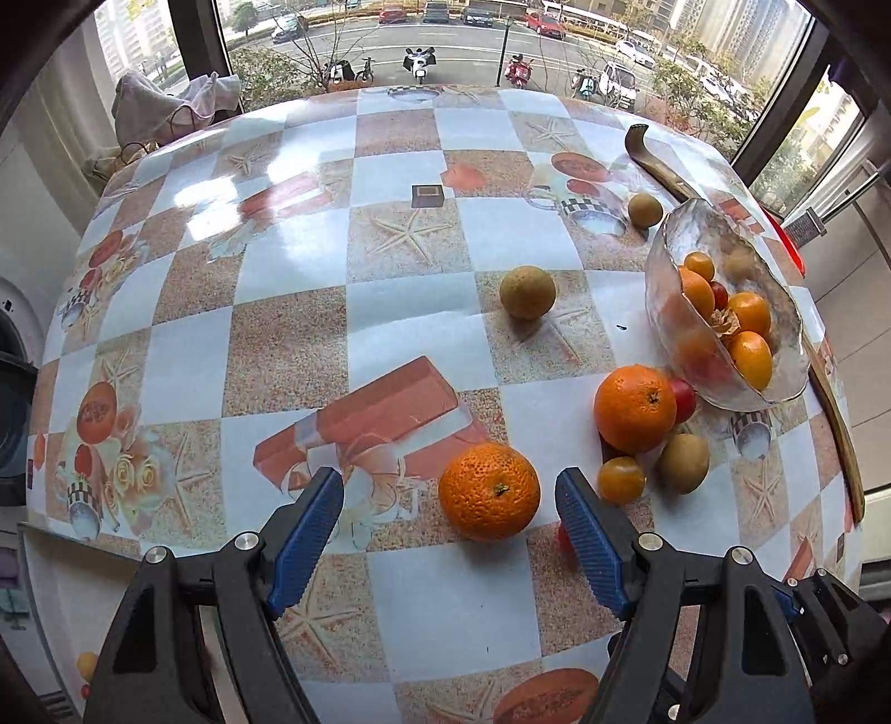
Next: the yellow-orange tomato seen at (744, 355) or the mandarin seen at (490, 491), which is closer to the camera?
The mandarin
